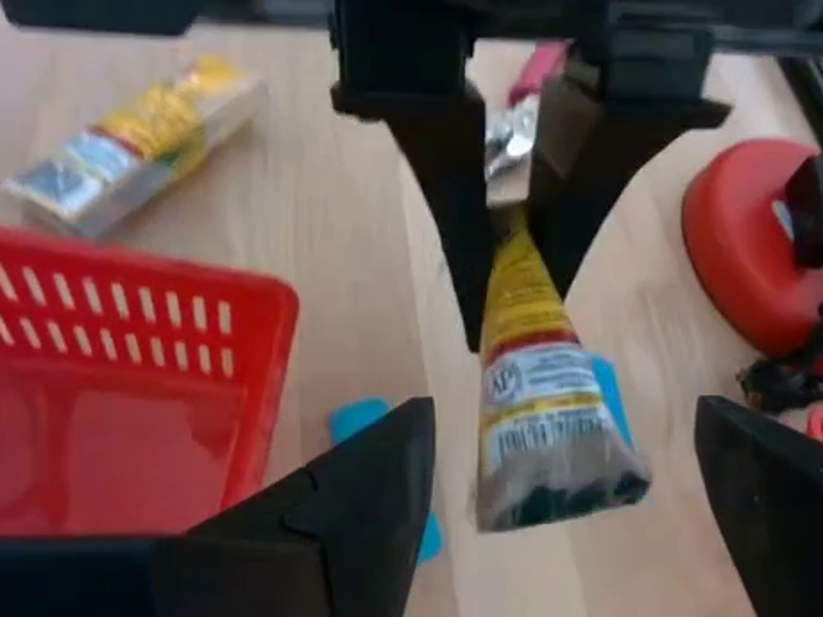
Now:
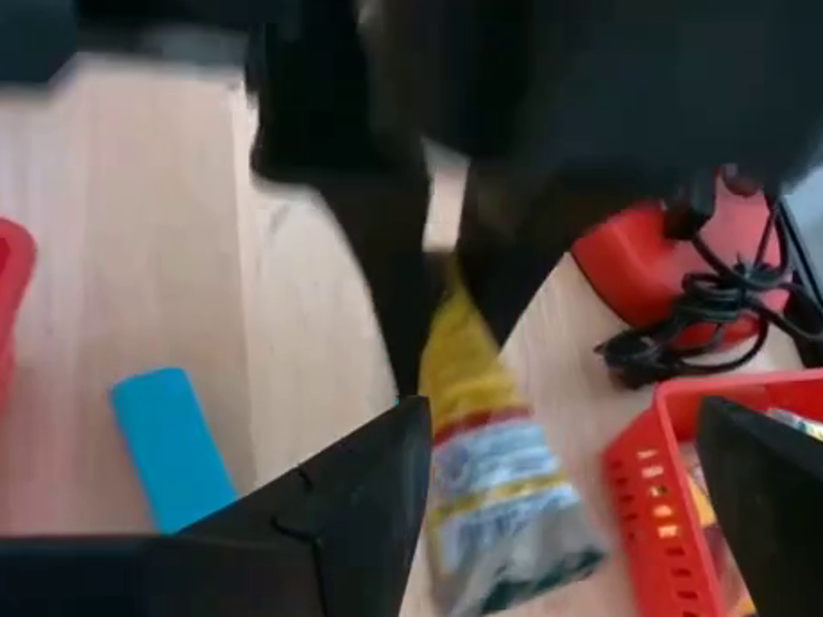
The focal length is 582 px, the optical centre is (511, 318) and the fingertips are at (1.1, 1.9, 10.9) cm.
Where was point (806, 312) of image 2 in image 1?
out of view
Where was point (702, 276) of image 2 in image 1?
out of view
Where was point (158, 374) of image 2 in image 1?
[365, 403]
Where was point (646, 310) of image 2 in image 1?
[783, 338]
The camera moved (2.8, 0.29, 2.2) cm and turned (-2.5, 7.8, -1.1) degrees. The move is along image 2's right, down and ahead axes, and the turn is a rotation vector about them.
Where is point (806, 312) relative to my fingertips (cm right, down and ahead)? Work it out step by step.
Same point in image 1: out of view, so can't triangulate
Estimated depth ≈ 29.4 cm
Right of the camera = (x − centre x) × depth / focal length = (806 − 511) × 29.4 / 582 = 14.9 cm
Down from the camera = (y − centre y) × depth / focal length = (312 − 318) × 29.4 / 582 = -0.3 cm
Offset = (right, down, depth) − fingertips = (14.9, -0.3, 29.4) − (1.1, 1.9, 10.9) = (13.8, -2.2, 18.5) cm
Would the fingertips close on that exact spot? no
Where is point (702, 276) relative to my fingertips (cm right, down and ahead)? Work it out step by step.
Same point in image 1: out of view, so can't triangulate
Estimated depth ≈ 26.7 cm
Right of the camera = (x − centre x) × depth / focal length = (702 − 511) × 26.7 / 582 = 8.8 cm
Down from the camera = (y − centre y) × depth / focal length = (276 − 318) × 26.7 / 582 = -1.9 cm
Offset = (right, down, depth) − fingertips = (8.8, -1.9, 26.7) − (1.1, 1.9, 10.9) = (7.7, -3.8, 15.8) cm
Would the fingertips close on that exact spot? no
